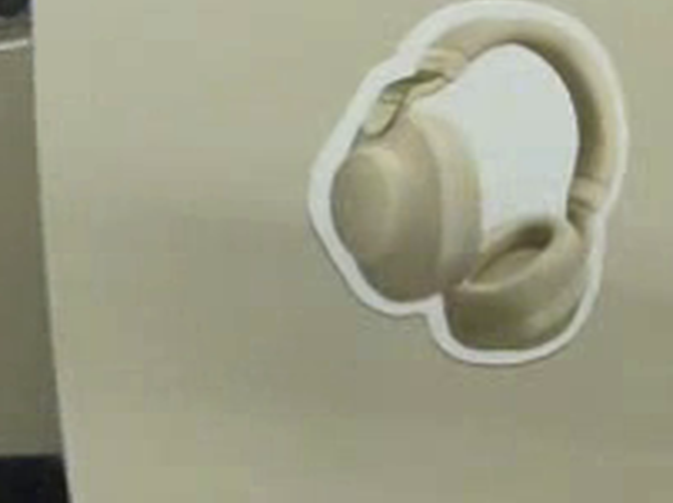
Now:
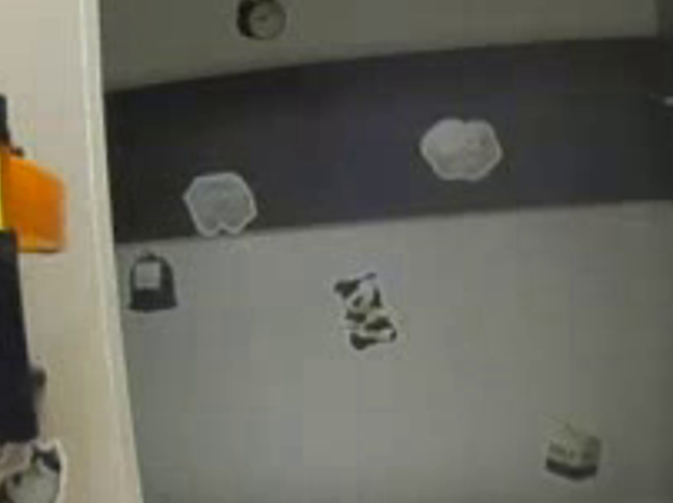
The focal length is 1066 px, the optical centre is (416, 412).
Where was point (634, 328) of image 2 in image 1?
out of view
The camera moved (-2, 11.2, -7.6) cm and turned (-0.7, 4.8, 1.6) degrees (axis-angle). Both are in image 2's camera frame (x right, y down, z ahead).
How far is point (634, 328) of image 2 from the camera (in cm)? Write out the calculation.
Match in image 1: out of view, so can't triangulate
Estimated depth ≈ 63.8 cm
